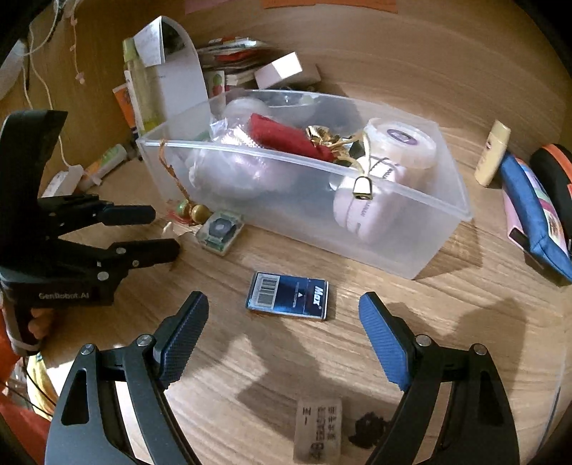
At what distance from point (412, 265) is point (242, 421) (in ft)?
0.477

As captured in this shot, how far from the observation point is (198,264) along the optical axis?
162mm

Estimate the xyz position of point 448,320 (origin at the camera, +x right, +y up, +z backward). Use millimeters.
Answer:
(120, -59, -117)

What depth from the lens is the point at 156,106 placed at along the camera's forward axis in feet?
0.951

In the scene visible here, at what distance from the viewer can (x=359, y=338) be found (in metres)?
0.120

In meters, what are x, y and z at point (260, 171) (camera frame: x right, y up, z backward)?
(-0.014, 0.041, -0.132)

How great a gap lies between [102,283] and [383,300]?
0.565ft

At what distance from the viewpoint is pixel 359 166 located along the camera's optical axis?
12.9 cm

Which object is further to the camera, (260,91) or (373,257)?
(260,91)

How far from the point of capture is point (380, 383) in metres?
0.099

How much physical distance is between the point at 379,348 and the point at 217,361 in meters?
0.092

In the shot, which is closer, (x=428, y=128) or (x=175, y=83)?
(x=428, y=128)

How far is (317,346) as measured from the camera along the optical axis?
11.9cm

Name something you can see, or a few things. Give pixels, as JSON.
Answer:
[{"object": "paper label", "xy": [318, 433]}, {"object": "clear plastic bin", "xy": [286, 157]}, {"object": "cream bottle", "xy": [492, 157]}, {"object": "blue pouch", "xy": [536, 214]}, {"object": "small black clip", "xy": [369, 429]}]

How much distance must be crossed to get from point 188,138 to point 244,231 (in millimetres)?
127

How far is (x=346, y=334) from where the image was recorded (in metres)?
0.123

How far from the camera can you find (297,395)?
0.329ft

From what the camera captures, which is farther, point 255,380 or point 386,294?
point 386,294
